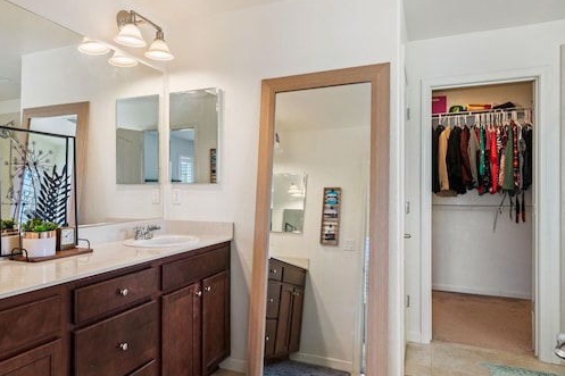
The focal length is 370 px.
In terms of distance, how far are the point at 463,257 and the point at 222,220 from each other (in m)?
3.56

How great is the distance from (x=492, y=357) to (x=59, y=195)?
3.24 m

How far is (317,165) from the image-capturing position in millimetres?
2321

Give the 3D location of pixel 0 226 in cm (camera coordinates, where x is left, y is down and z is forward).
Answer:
(130, 18, 160)

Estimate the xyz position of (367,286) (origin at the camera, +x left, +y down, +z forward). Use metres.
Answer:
(-0.48, 0.57, 2.14)

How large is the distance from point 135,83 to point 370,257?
194cm

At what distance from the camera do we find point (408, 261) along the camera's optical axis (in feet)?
10.4

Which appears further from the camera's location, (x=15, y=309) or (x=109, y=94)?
(x=109, y=94)

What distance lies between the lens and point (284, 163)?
239cm

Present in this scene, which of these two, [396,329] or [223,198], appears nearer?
[396,329]

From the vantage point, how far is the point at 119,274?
5.23ft

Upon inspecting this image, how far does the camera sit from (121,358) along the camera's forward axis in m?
1.58

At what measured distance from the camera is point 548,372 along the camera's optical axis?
2705mm

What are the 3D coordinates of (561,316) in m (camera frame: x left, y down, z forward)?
(-2.03, 0.95, 2.87)

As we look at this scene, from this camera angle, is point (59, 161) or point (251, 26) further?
point (251, 26)

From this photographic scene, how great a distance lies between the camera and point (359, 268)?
219cm

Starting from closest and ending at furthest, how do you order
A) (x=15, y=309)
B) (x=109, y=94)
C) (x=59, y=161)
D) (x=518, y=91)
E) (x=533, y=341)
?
(x=15, y=309) → (x=59, y=161) → (x=109, y=94) → (x=533, y=341) → (x=518, y=91)

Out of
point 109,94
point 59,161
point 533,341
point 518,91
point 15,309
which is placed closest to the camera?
point 15,309

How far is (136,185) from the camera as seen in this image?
253 centimetres

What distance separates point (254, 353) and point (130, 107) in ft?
6.01

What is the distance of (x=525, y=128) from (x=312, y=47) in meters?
2.68

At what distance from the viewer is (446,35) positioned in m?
3.18

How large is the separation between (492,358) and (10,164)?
11.3 ft
